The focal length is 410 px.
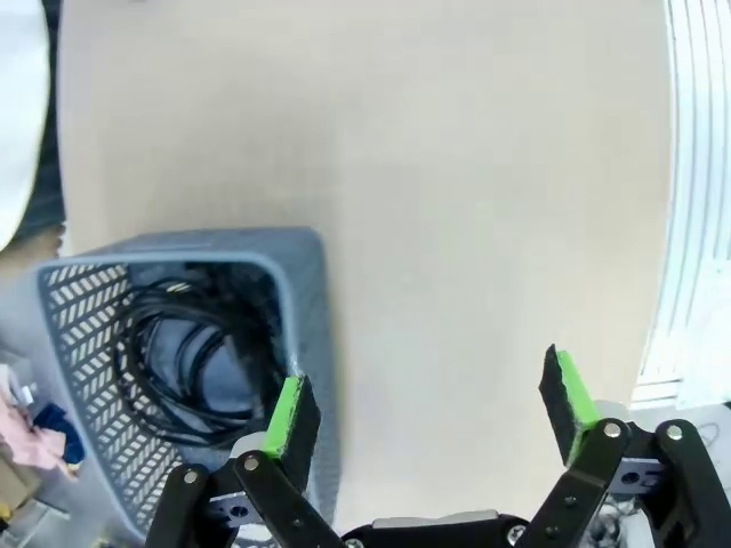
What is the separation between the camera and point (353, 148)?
0.316 metres

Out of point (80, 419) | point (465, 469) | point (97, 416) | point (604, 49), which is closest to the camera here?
point (604, 49)

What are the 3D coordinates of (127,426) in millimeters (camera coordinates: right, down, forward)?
(-244, 149, 356)

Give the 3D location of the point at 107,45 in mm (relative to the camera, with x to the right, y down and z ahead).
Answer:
(-256, -233, 305)

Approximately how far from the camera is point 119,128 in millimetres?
332

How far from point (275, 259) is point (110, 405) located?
0.862 feet

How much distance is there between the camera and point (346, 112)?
12.10 inches

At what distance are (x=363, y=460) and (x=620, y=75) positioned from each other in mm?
441

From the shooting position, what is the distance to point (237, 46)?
298mm

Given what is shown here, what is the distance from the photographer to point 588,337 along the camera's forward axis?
338mm

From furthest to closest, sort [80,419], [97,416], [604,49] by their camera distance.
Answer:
[97,416], [80,419], [604,49]

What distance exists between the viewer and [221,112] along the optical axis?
318 millimetres

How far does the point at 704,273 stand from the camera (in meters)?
0.434

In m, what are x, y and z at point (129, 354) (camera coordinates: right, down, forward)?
(-0.230, 0.072, 0.352)

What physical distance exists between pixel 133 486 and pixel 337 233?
339 mm

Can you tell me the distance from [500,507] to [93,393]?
1.469ft

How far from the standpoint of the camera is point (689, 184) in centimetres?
40.4

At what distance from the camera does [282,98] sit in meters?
0.309

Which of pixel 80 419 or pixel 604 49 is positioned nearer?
pixel 604 49

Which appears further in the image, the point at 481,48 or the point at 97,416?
the point at 97,416

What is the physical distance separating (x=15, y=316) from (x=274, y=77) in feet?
7.486

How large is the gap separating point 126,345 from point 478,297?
1.087 feet

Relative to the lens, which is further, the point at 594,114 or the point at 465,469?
the point at 465,469
